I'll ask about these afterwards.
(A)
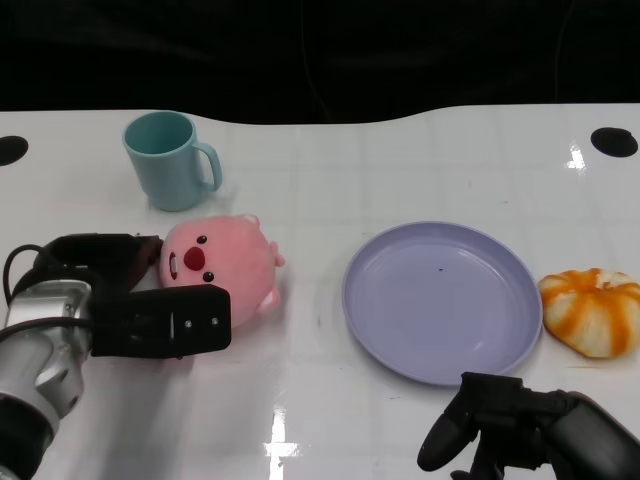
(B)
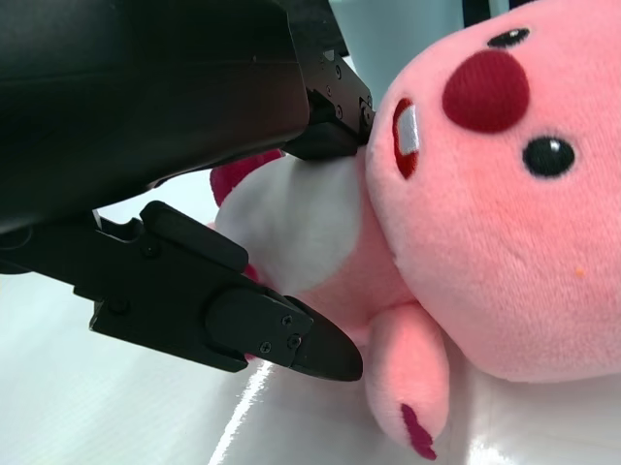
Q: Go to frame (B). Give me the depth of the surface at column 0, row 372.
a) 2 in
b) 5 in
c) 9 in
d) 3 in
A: c)
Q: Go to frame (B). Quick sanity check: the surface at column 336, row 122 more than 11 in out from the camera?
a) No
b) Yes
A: a)
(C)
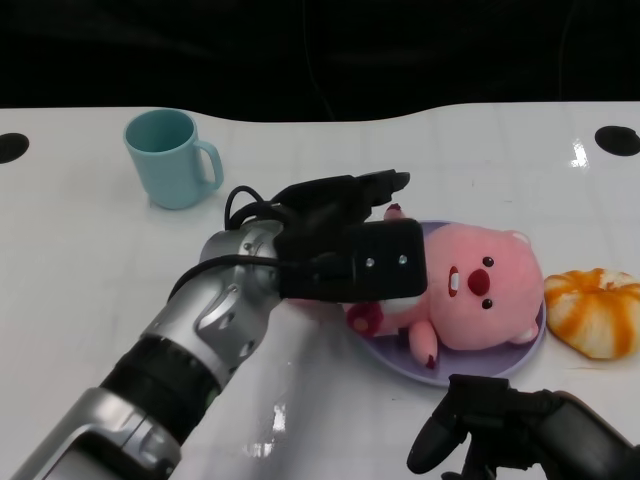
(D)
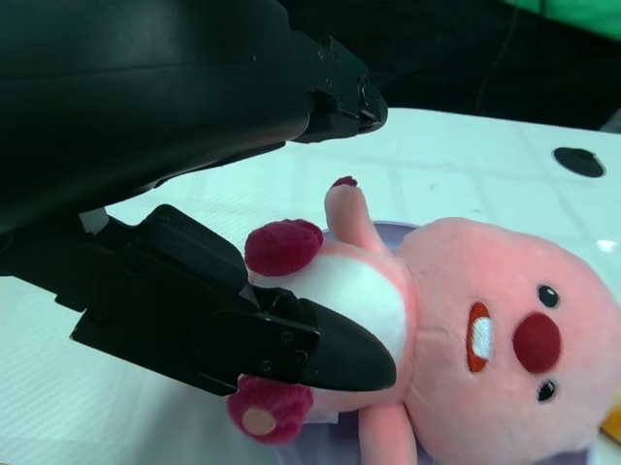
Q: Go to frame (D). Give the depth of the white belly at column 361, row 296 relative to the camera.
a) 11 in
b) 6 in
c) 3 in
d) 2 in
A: b)
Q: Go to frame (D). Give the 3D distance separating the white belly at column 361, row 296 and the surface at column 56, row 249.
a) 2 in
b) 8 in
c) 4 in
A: c)
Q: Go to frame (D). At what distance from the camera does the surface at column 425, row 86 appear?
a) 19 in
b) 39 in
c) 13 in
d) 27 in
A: d)
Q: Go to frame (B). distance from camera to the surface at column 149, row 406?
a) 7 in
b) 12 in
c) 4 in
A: a)
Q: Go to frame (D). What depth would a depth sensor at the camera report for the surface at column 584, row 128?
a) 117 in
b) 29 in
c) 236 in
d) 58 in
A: b)
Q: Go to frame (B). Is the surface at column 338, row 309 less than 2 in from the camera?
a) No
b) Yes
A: a)
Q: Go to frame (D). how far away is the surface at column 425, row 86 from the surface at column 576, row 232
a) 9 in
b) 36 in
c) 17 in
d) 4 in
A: c)
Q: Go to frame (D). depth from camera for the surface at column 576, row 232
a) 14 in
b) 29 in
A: a)
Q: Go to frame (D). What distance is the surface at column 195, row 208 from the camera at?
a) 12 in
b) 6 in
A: a)
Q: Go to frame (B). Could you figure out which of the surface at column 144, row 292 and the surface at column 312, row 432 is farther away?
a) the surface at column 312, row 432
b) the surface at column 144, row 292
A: a)
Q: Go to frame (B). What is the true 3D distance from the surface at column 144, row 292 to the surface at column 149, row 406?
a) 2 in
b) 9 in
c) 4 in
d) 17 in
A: c)
